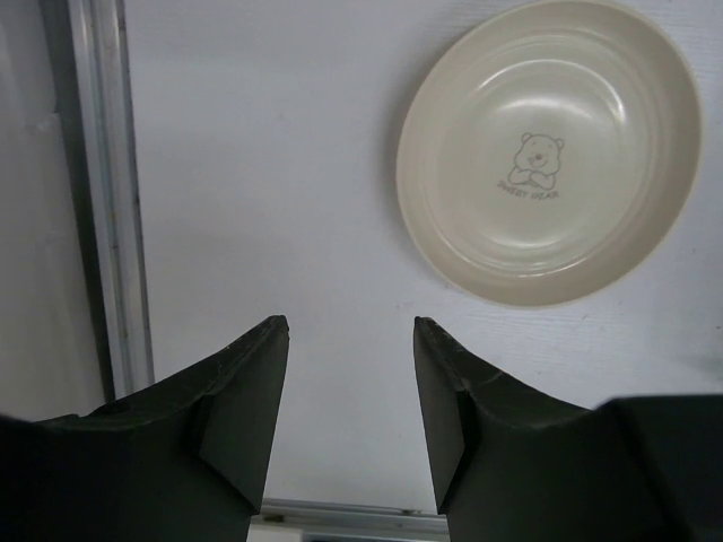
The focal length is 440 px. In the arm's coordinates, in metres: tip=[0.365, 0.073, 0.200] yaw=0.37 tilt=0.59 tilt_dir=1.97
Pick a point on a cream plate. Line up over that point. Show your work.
Cream plate: pixel (548, 158)
Where the gripper would land: (361, 225)
Gap right in the image ~ 0.128 m
Gap up in the image ~ 0.047 m
Image right, in the arm's axes = (cos(yaw), sin(yaw)) = (cos(0.37), sin(0.37)) = (0.932, 0.362)
Image up, in the arm's axes = (-sin(yaw), cos(yaw)) = (-0.362, 0.932)
Move = gap right * image right + gap up * image up = 0.128 * (0.932, 0.362) + 0.047 * (-0.362, 0.932) = (0.102, 0.090) m
Goal = tip + move = (0.365, 0.073) + (0.102, 0.090) = (0.467, 0.163) m
Distance to move = sqrt(0.102**2 + 0.090**2) = 0.136 m
Lined up already (within 0.02 m)? 0.136 >= 0.02, so no
